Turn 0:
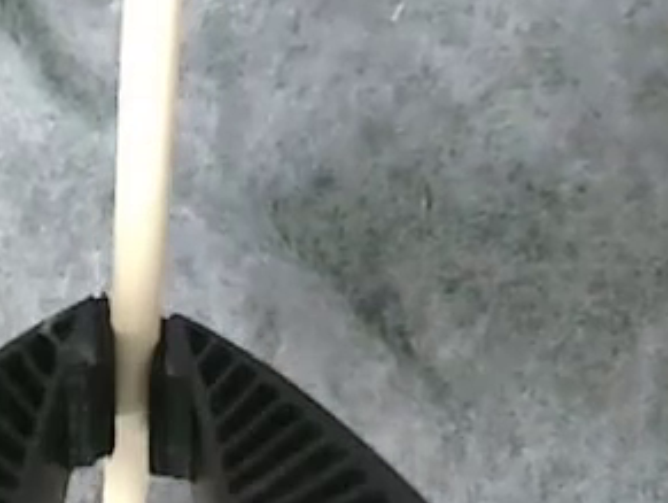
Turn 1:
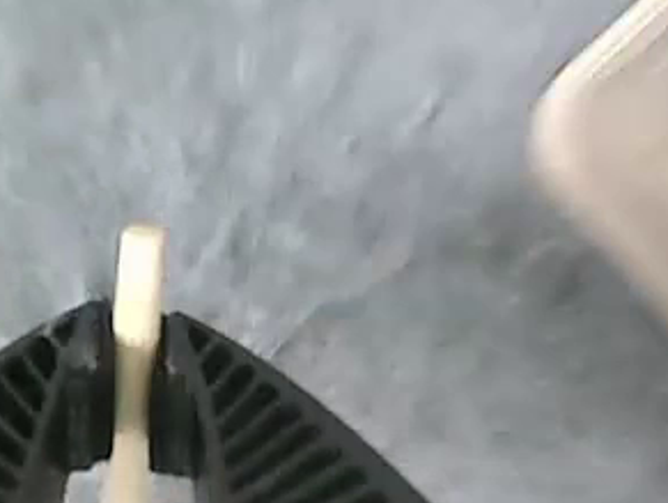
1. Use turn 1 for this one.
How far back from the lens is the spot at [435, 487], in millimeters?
235 millimeters.
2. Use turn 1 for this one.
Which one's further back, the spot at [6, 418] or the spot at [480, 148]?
The spot at [480, 148].
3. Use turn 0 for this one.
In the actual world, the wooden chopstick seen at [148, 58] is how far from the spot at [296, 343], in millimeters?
61 millimeters.
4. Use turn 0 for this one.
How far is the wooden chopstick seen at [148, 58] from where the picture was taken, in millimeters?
111 millimeters.
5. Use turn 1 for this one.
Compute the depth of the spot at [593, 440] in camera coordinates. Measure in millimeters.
241 millimeters.
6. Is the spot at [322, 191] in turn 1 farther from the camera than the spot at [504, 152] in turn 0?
Yes.
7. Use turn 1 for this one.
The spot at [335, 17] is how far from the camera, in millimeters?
221 millimeters.
